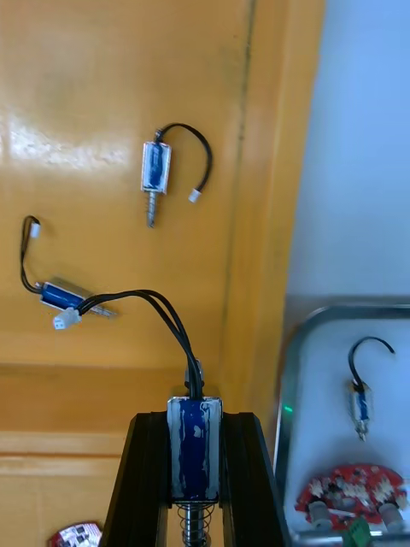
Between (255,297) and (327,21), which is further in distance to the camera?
(327,21)

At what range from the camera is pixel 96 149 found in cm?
21.9

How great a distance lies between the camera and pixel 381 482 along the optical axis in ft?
0.908

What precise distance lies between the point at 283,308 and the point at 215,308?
77mm

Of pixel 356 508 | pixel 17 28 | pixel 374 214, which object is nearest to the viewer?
pixel 17 28

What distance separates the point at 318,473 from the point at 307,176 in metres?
0.252

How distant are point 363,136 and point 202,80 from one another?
0.378ft

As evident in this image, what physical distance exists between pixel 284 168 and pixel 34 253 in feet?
0.576

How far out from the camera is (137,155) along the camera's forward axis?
22.1 cm

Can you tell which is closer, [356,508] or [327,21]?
[327,21]

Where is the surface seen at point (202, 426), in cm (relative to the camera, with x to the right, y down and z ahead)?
(0.1, 4.6, 9.6)

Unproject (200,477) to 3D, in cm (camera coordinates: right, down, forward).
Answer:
(0.1, 5.9, 9.3)

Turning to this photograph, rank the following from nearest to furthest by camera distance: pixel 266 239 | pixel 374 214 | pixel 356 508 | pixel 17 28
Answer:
pixel 266 239 < pixel 17 28 < pixel 374 214 < pixel 356 508

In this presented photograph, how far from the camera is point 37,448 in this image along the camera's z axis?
0.197 metres

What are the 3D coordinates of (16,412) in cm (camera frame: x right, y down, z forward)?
(-11.3, 9.3, 20.9)

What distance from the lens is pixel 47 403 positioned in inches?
8.60

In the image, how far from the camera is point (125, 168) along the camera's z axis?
223 millimetres

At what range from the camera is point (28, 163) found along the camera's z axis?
219 mm

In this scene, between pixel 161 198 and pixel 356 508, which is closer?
pixel 161 198

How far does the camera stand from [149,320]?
0.250 meters

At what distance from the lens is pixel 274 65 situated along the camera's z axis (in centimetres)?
16.4

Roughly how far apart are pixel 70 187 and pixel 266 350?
0.535 ft

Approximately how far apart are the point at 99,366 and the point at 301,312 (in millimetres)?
160
